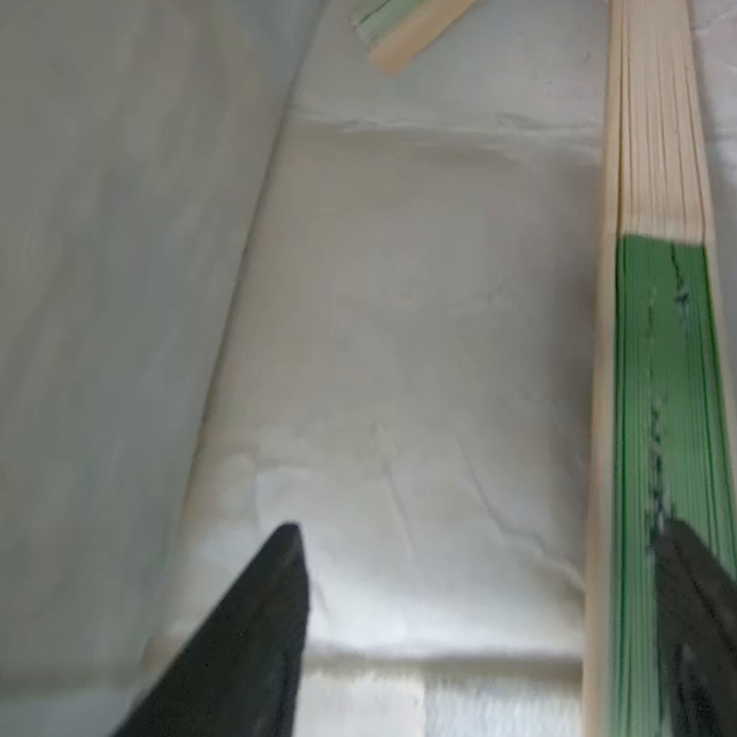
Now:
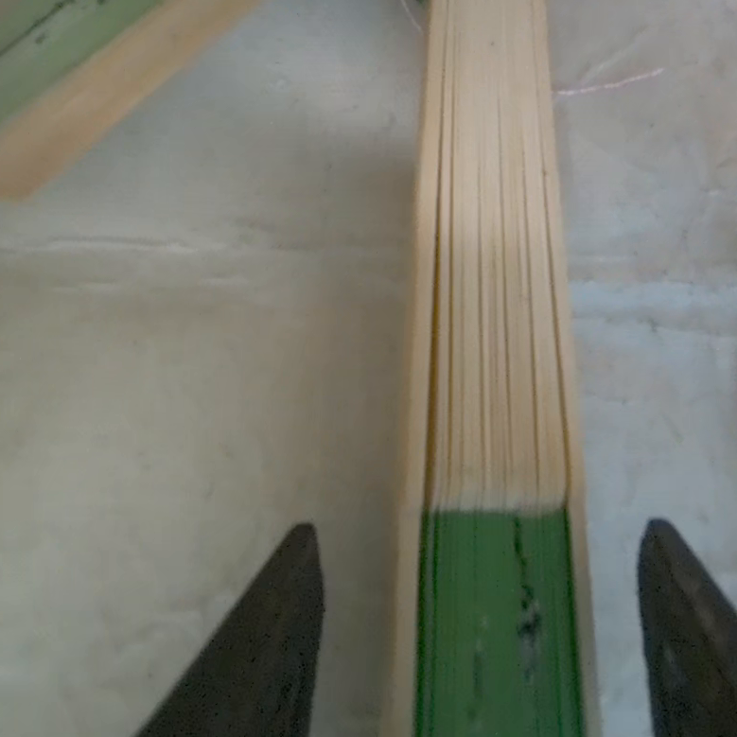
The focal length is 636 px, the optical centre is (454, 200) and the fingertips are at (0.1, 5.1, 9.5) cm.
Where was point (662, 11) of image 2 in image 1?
out of view
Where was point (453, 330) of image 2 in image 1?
[632, 143]
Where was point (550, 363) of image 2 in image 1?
[691, 164]
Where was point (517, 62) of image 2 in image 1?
[667, 9]
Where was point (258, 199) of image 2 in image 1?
[509, 102]
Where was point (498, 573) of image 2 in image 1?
[662, 268]
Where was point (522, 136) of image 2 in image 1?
[671, 48]
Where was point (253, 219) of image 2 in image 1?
[506, 113]
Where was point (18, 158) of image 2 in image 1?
[394, 47]
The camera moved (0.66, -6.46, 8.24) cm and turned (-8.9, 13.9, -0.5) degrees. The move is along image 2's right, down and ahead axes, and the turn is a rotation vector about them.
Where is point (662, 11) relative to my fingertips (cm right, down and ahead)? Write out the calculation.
Same point in image 1: out of view, so can't triangulate
Estimated depth ≈ 13.4 cm
Right of the camera ≈ 4.4 cm
Down from the camera ≈ -3.7 cm
From the fingertips = (right, down, depth) - fingertips = (4.4, -3.7, 13.4) - (0.1, 5.1, 9.5) = (4.3, -8.8, 3.9) cm
If I closed now, would that point be between the fingertips? no
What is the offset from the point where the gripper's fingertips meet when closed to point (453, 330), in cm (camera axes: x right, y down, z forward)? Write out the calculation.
Same point in image 1: (632, 143)
Lens distortion: small
Corrected for the turn = (632, 143) rotated by (8.9, -13.9, 0.5) degrees = (476, 46)
Shift in y = 46 - 330 = -284 px
Pixels from centre = 46 - 200 = -154 px
Depth = (focal length · move down - pixels from centre · move ahead) / shift = (636 · (-6.46) - (-154) · 8.24) / (-284) = (-4108.56 - (-1268.96)) / (-284) = -2839.6 / (-284) = 10.0 cm
Right of the camera = (x - centre x) · depth / focal length = (453 - 454) · 10.0 / 636 = 0.0 cm
Down from the camera = (y - centre y) · depth / focal length = (330 - 200) · 10.0 / 636 = 2.0 cm
From the fingertips = (right, down, depth) - fingertips = (0.0, 2.0, 10.0) - (0.1, 5.1, 9.5) = (-0.1, -3.1, 0.5) cm
If I closed now, would that point be between the fingertips? no
